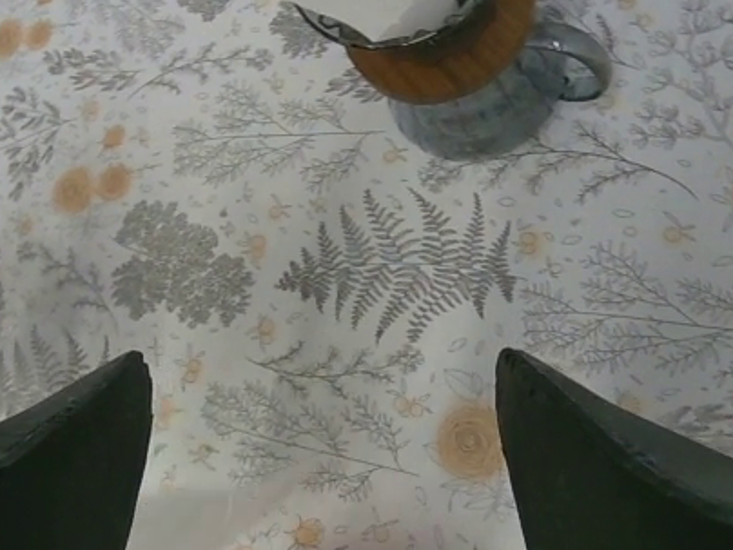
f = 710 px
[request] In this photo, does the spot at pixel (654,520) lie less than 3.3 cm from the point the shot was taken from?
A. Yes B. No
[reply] B
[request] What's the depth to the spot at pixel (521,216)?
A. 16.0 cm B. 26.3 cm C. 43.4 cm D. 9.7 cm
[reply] C
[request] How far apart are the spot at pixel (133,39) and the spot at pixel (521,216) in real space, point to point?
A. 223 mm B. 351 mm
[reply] B
